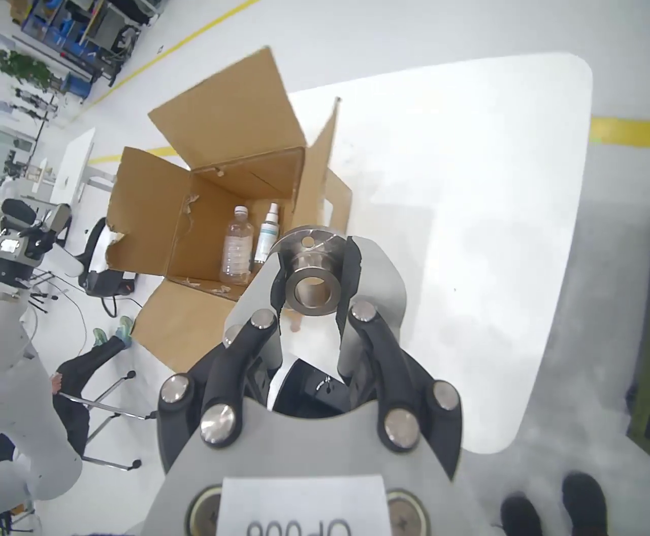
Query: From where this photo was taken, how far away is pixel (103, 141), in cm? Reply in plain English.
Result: The depth of pixel (103, 141) is 356.2cm.
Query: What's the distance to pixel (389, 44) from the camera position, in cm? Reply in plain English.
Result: Pixel (389, 44) lies at roughly 118.5cm from the camera.
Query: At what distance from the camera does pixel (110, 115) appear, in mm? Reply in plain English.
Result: Pixel (110, 115) lies at roughly 3615mm from the camera.
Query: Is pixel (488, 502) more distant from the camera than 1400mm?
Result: No.
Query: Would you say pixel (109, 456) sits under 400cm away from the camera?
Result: Yes.
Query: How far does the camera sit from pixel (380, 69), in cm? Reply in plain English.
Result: Pixel (380, 69) has a depth from the camera of 119.3cm.
